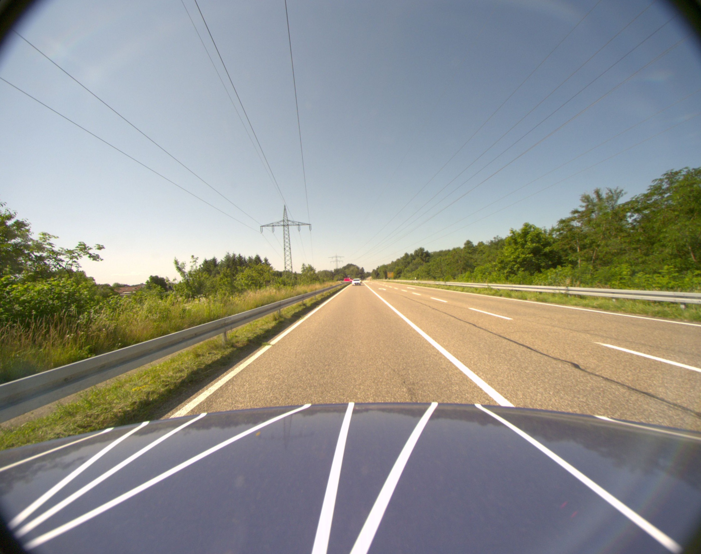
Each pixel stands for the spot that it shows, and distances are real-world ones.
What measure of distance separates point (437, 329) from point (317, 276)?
160 ft

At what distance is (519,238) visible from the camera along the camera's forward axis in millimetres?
23529

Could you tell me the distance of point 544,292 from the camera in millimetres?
13003

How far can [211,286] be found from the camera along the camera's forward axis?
94.4ft

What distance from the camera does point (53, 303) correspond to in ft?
20.8

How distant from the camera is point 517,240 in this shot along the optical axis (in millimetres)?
24501

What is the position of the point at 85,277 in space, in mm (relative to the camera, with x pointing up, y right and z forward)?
(482, -49821, 46068)

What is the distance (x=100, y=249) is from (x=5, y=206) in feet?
12.9

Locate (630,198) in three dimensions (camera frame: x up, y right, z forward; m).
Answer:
(5.49, 18.85, 16.63)

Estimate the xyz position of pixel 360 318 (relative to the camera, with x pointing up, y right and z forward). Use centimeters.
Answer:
(-157, 33, 997)

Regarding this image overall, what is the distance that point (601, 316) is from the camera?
8.71 m

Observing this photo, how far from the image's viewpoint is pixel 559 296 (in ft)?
38.8

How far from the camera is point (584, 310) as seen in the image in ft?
32.4

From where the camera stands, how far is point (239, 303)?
15.7 m

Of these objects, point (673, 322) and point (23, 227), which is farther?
point (23, 227)

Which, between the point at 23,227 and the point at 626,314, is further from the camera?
the point at 23,227

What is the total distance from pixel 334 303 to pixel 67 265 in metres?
12.4

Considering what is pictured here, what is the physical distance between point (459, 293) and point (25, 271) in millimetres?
23595

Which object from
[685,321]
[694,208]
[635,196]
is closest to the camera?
[685,321]

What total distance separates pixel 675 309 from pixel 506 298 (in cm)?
765

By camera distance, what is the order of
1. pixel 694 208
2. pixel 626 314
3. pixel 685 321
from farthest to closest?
pixel 694 208 > pixel 626 314 > pixel 685 321

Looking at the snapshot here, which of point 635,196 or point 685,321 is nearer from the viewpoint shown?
point 685,321

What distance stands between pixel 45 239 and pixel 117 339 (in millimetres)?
9544
